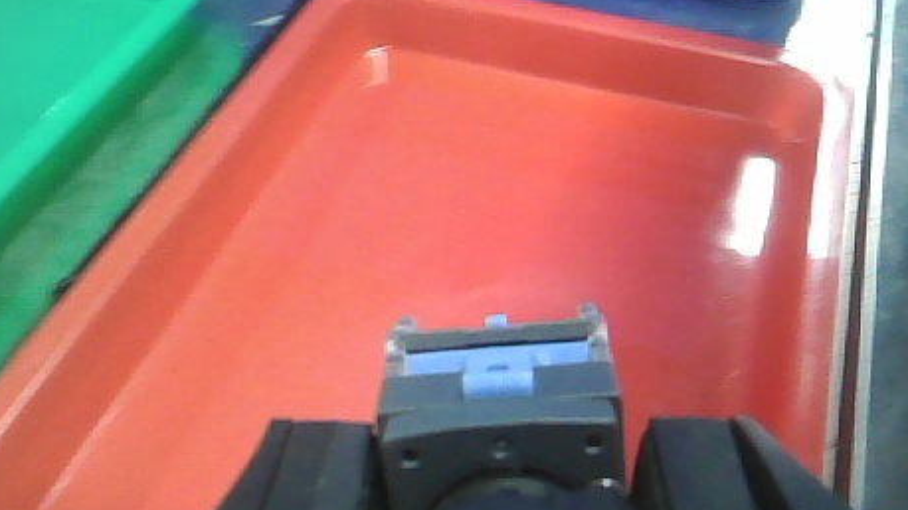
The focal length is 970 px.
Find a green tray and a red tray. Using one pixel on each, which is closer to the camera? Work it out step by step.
Green tray: pixel (30, 20), depth ≈ 51.4 cm
Red tray: pixel (444, 155), depth ≈ 44.7 cm
Comparison: 44.7 < 51.4
Closer to the camera: red tray
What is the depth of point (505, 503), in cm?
9.9
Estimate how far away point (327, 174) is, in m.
0.436
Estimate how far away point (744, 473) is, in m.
0.107
